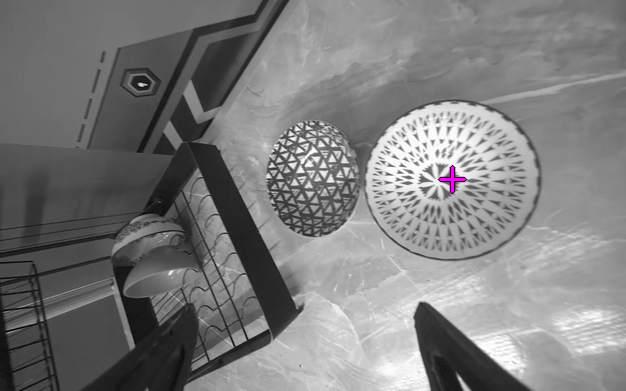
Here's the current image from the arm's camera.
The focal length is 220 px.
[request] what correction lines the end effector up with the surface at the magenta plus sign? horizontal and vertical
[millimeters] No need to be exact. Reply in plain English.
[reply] 138 mm right and 4 mm up in the gripper frame.
